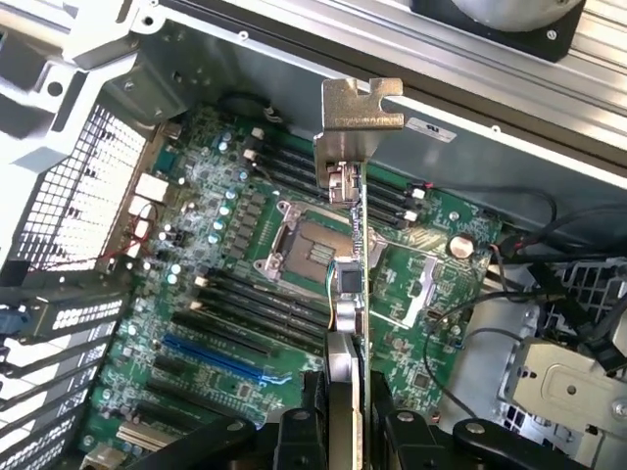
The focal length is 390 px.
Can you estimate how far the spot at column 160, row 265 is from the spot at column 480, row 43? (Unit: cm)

37.4 centimeters

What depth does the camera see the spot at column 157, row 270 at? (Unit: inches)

13.4 inches

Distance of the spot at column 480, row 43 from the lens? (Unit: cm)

37.9 centimeters

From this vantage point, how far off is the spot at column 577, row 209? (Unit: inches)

10.1 inches

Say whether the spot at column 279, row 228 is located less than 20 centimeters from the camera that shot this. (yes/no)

No

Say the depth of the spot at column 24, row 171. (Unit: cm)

19.1 centimeters

